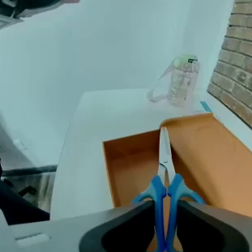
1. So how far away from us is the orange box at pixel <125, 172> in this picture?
230 mm
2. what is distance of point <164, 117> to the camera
371 mm
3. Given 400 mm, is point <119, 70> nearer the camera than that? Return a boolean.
false
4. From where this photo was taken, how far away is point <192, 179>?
148 mm
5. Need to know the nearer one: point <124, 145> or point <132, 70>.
point <124, 145>
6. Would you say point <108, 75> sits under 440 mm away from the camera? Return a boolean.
false
